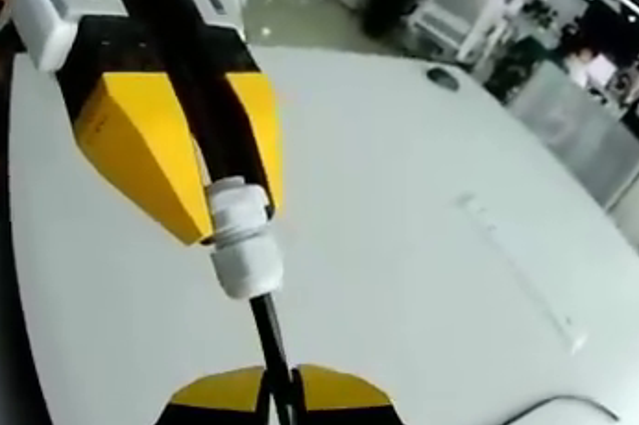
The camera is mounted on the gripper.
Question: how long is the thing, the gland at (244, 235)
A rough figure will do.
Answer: About 3 cm

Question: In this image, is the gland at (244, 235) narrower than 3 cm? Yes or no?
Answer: Yes

